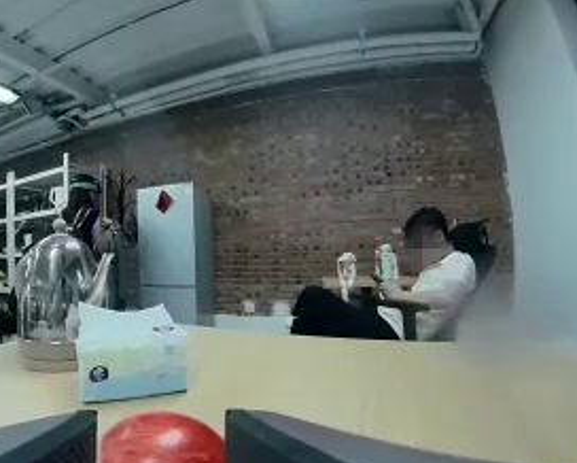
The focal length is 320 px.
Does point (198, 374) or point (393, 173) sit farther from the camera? point (393, 173)
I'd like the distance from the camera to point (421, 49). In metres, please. 2.58 metres or so.
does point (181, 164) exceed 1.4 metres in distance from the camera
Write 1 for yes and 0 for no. 1
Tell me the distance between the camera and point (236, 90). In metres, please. Roughly 3.00 metres from the viewpoint.
